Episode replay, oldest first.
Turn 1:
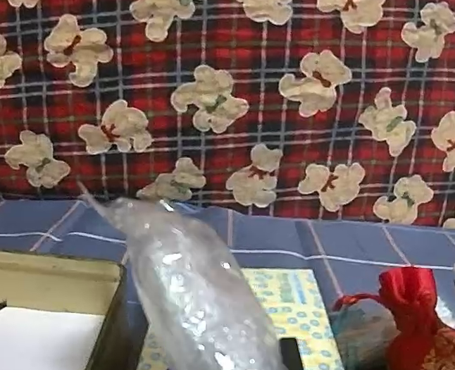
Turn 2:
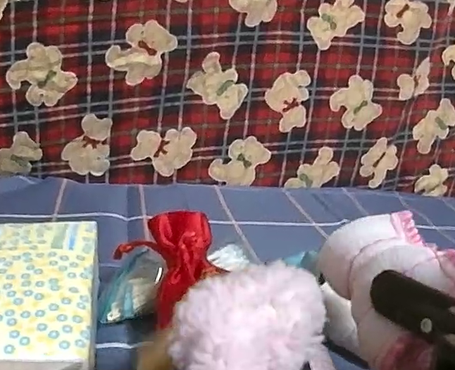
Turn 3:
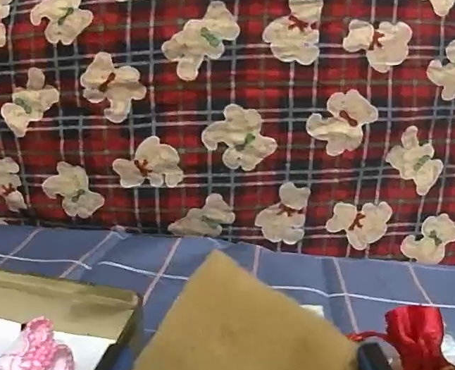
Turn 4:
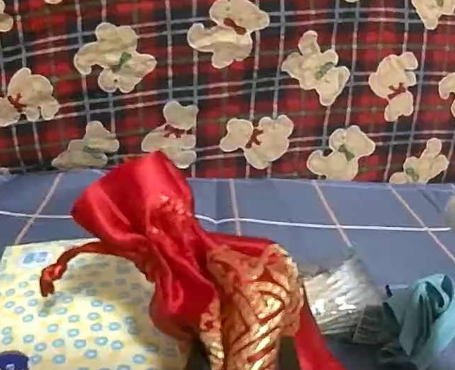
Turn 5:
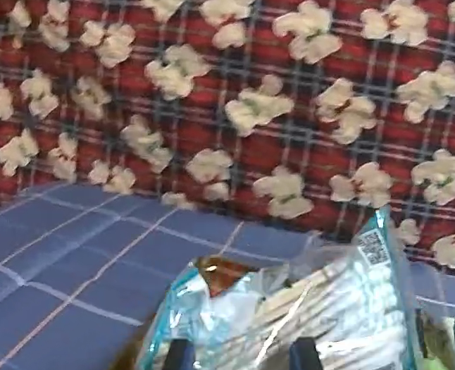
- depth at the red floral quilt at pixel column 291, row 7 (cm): 46.3
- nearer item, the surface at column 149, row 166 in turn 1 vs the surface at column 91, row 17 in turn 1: surface at column 91, row 17 in turn 1
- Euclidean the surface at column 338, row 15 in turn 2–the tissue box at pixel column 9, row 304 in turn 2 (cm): 47.6
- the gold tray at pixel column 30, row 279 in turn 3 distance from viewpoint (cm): 27.1
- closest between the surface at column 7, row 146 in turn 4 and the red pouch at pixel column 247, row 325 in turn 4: red pouch at pixel column 247, row 325 in turn 4
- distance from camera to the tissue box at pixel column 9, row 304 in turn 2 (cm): 17.3
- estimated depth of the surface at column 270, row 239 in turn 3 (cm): 48.8
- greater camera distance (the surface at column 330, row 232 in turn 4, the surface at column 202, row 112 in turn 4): surface at column 202, row 112 in turn 4
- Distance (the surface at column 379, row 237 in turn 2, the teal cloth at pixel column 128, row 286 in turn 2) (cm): 14.6
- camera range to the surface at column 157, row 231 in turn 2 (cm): 24.5
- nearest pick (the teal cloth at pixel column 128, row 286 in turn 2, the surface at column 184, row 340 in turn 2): surface at column 184, row 340 in turn 2
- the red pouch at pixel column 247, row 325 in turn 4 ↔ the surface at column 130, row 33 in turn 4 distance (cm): 34.2
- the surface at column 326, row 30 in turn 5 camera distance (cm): 45.7
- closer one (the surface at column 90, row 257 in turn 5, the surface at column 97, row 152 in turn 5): surface at column 90, row 257 in turn 5
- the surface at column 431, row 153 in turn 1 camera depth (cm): 47.1
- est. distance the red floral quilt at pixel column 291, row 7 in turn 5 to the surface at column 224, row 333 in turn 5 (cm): 42.8
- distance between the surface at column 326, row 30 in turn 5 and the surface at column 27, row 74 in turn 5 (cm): 43.3
